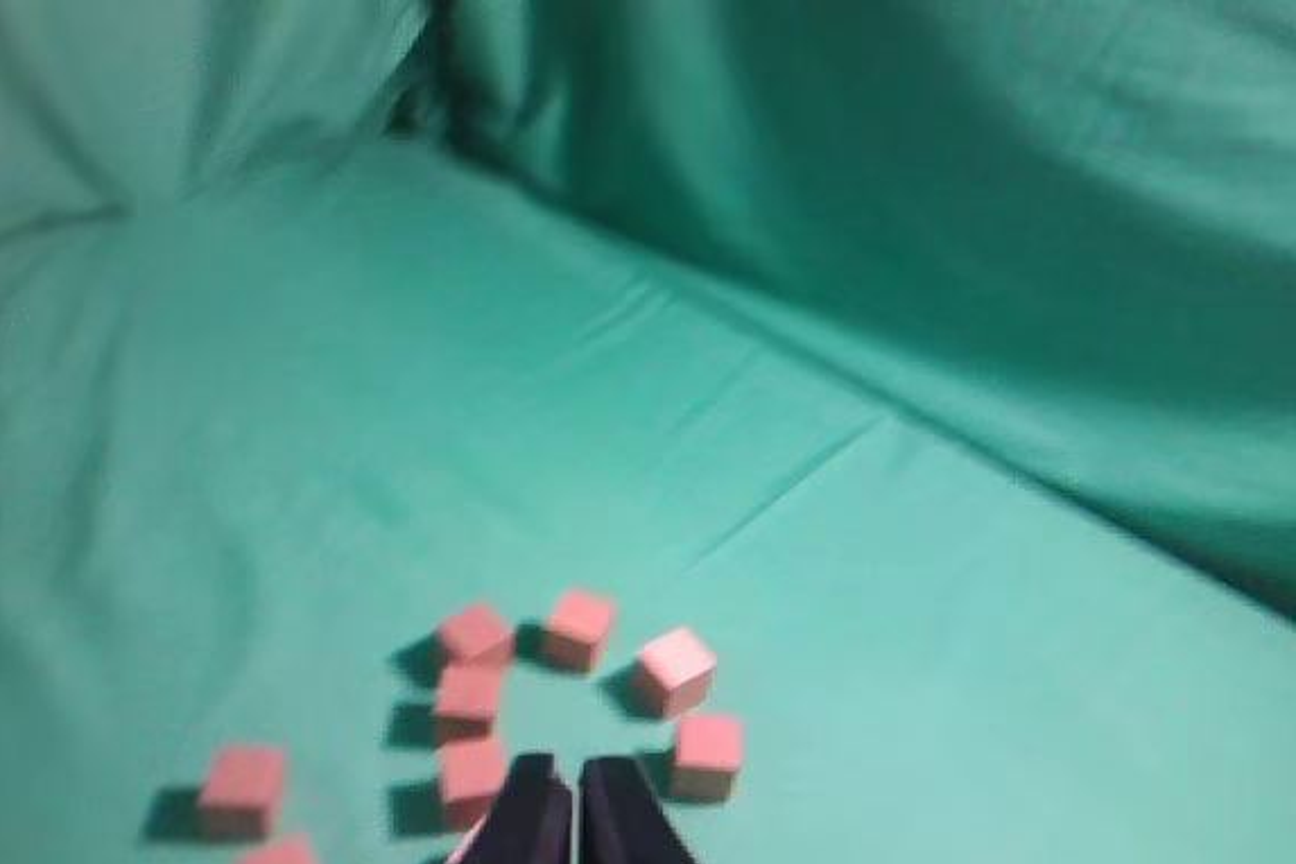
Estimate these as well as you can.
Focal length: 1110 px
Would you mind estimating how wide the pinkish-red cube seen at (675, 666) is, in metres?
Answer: Close to 0.04m.
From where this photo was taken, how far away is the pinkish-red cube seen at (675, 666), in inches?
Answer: 23in from the camera.
